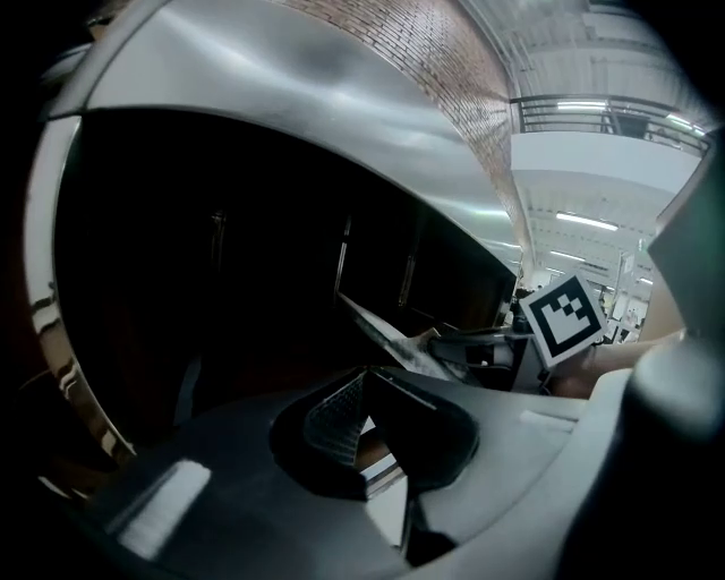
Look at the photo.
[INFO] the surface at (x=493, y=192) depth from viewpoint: 17 centimeters
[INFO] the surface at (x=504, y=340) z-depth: 13 centimeters
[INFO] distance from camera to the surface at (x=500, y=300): 48 centimeters
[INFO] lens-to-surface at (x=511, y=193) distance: 165 centimeters
